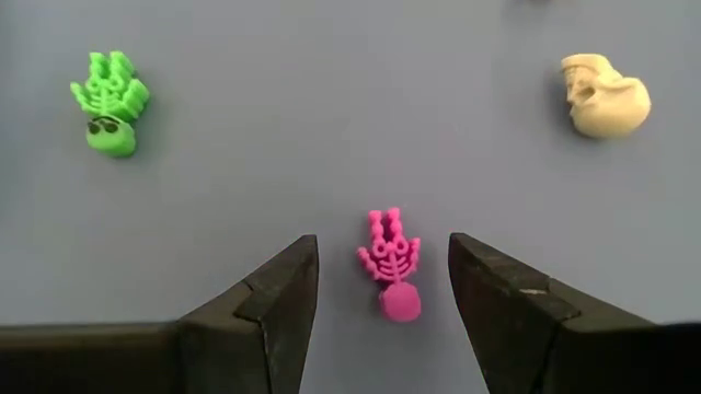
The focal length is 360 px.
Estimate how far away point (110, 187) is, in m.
0.117
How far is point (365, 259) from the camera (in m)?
0.109
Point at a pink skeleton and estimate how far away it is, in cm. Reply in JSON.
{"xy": [390, 268], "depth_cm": 10.8}
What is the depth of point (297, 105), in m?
0.130
